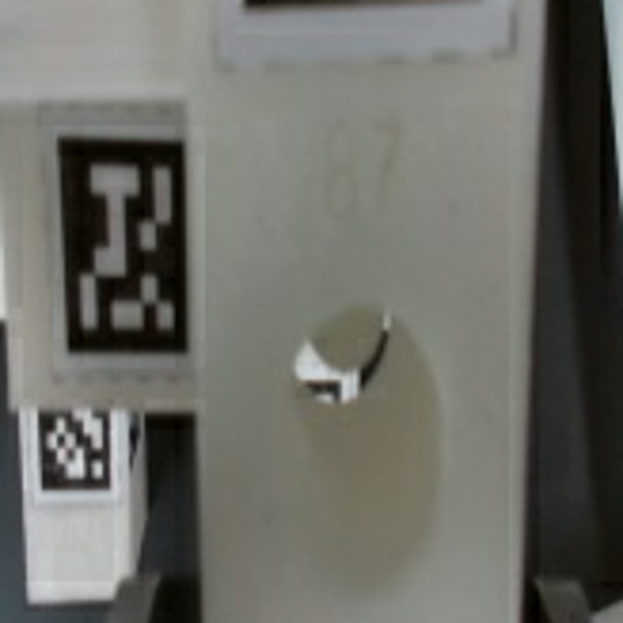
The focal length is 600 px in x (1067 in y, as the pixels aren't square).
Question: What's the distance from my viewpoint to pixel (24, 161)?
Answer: roughly 9.5 cm

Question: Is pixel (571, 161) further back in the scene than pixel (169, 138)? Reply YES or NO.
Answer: YES

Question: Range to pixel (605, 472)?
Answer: roughly 21.9 cm

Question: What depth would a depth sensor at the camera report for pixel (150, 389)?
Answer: roughly 10.3 cm

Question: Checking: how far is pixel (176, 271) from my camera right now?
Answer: roughly 9.9 cm

